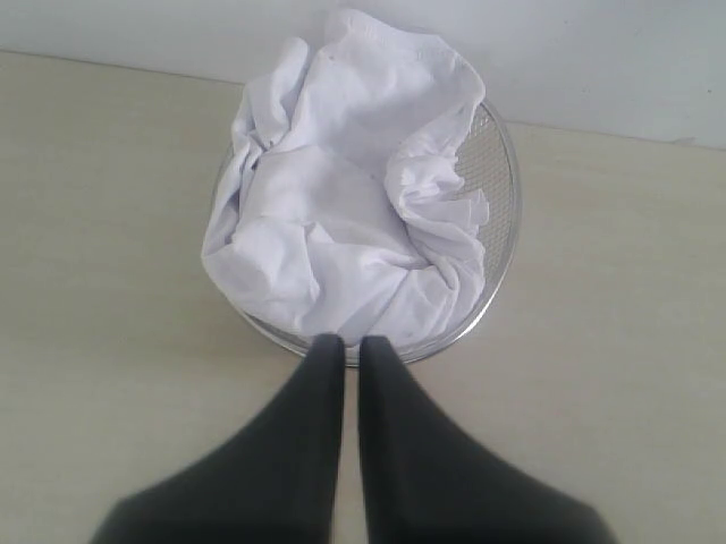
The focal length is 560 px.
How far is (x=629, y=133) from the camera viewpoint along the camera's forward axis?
23.15 inches

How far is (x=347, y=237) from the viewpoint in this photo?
36.6cm

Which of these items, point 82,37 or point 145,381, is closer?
point 145,381

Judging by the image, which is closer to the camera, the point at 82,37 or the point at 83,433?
the point at 83,433

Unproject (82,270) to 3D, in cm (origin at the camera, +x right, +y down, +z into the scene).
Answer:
(-20.3, 1.7, 41.0)

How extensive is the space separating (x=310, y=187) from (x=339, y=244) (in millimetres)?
72

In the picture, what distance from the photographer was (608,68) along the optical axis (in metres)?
0.525

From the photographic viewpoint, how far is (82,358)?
1.209ft

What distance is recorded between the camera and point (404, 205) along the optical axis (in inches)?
15.03

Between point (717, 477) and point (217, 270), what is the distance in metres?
0.356

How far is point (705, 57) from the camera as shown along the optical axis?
50.9cm

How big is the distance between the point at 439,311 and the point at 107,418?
0.705 ft

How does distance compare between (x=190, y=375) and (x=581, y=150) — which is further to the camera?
(x=581, y=150)

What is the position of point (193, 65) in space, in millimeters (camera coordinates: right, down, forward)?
(-163, -177, 547)

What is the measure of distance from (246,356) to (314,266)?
105 millimetres

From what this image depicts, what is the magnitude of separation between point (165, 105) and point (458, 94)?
0.273m

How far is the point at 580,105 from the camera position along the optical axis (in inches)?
22.15

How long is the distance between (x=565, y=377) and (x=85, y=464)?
0.321 meters

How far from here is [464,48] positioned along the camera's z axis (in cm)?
51.4

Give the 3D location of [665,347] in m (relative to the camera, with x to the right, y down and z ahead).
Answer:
(0.235, 0.078, 0.436)

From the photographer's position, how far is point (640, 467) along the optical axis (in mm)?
375
